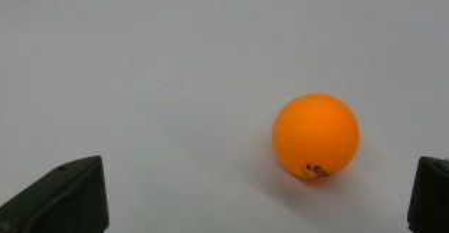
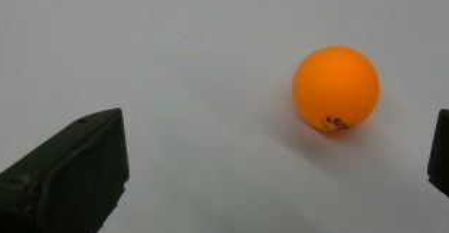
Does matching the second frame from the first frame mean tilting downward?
Yes
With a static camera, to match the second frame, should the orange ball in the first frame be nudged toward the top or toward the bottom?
Toward the top
